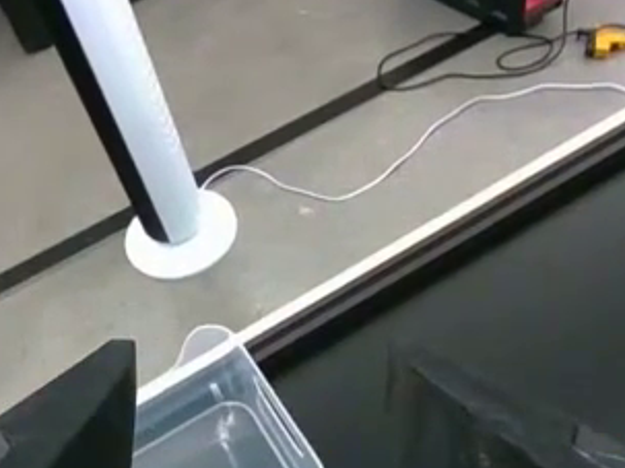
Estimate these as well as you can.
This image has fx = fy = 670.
Could you check which is nearer to the camera, point (209,1) or point (553,440)? Tell me briefly.
Of point (209,1) and point (553,440), the lower depth value goes to point (553,440).
Does point (265,425) fall at a range of less than 1000mm from the camera? Return a boolean.
true
closest to cam between point (374,454) and point (601,85)? Tell me briefly.
For point (374,454) versus point (601,85), closer to the camera is point (374,454).
Need depth of point (607,246) from the camera. (Unit: mm) Tell me briefly.
The z-distance from the camera to point (607,246) is 518mm.
What depth does the camera see point (355,349) at (mm)? Tell me briefly.
From the lens, point (355,349) is about 487mm away.
how far is point (265,425) from point (355,349) in real life
(Unit: mm) Tell me briefly.
The actual distance between point (355,349) and point (265,425) is close to 87mm.
